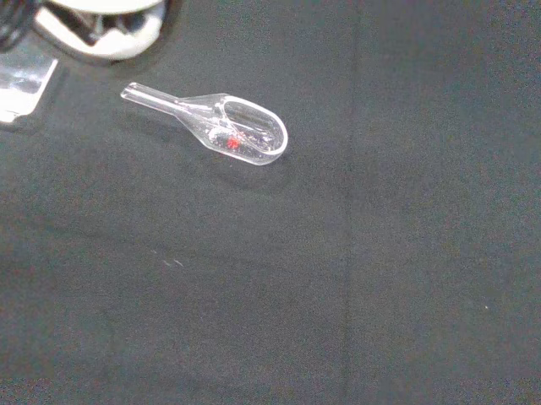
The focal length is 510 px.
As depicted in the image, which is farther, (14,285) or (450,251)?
(450,251)

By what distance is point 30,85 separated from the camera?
0.324 m

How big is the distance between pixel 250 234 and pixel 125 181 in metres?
0.080

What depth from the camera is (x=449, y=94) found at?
409 millimetres

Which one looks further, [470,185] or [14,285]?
[470,185]

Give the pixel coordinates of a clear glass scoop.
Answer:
(229,132)

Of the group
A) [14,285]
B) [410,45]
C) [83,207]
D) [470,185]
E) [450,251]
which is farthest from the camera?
[410,45]

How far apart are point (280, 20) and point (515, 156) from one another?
207mm

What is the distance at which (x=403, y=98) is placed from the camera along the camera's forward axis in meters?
0.395

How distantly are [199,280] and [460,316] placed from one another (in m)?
0.155

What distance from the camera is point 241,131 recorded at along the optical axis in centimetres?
32.6

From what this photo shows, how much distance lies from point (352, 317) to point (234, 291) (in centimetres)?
6.8

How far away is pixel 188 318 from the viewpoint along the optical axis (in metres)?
0.271

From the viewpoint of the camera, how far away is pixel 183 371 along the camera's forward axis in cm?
25.7

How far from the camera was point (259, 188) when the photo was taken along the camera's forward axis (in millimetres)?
323

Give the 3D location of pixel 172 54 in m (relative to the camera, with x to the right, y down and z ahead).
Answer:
(-0.070, -0.105, 0.365)

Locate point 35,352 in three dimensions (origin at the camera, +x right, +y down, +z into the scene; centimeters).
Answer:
(-11.2, 7.1, 24.7)

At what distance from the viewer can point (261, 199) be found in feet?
1.046
